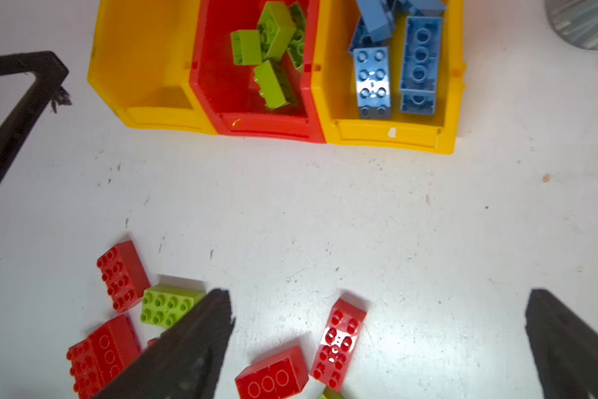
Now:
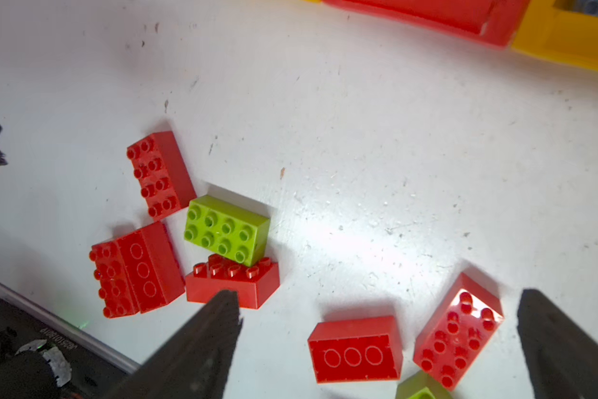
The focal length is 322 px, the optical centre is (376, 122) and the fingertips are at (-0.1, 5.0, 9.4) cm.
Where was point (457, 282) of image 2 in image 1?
[334, 305]
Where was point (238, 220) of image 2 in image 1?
[180, 296]
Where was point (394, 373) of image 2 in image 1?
[297, 388]
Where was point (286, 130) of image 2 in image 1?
[211, 221]
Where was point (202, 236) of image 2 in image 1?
[154, 316]
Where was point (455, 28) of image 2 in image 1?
[296, 137]
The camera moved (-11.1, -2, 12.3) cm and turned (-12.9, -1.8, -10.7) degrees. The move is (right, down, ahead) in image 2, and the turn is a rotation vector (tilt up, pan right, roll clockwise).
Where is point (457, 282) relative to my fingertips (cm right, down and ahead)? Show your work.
Same point in image 1: (334, 305)
Lens distortion: small
Without the rotation = (334, 305) rotated by (12.9, 1.8, 10.7) degrees = (324, 210)
Shift in x = 324 - 457 = -133 px
Pixels from centre = 324 - 376 = -52 px
Depth = (focal length · move right - pixels from centre · move ahead) / shift = (322 · (-11.1) - (-52) · 12.3) / (-133) = (-3574.2 - (-639.6)) / (-133) = -2934.6 / (-133) = 22.1 cm
Right of the camera ≈ 5.5 cm
Down from the camera ≈ 10.2 cm
From the fingertips = (right, down, depth) - fingertips = (5.5, 10.2, 22.1) - (-0.1, 5.0, 9.4) = (5.6, 5.2, 12.7) cm
If I closed now, would that point be between the fingertips? no
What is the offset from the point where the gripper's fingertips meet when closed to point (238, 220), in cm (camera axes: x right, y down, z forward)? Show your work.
Same point in image 1: (180, 296)
Lens distortion: small
Without the rotation = (180, 296) rotated by (12.9, 1.8, 10.7) degrees = (188, 176)
Shift in x = 188 - 238 = -50 px
Pixels from centre = 188 - 376 = -188 px
Depth = (focal length · move right - pixels from centre · move ahead) / shift = (322 · (-11.1) - (-188) · 12.3) / (-50) = (-3574.2 - (-2312.4)) / (-50) = -1261.8 / (-50) = 25.2 cm
Right of the camera ≈ -10.8 cm
Down from the camera ≈ 7.2 cm
From the fingertips = (right, down, depth) - fingertips = (-10.8, 7.2, 25.2) - (-0.1, 5.0, 9.4) = (-10.7, 2.2, 15.8) cm
If I closed now, would that point be between the fingertips? no
